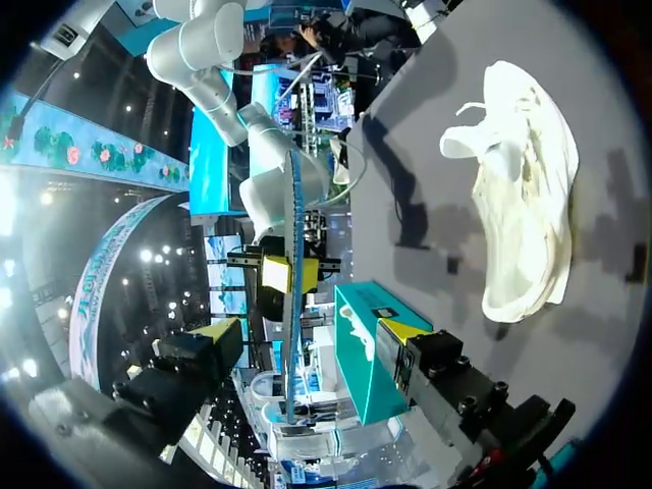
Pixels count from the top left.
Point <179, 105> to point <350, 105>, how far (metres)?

~4.753 m.

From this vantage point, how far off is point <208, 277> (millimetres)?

~5697 mm.

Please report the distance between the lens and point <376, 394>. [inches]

~15.2 in.

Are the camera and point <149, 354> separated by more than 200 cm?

Yes.

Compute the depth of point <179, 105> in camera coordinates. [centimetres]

~382.7 cm.

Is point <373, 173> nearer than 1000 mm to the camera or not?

Yes.

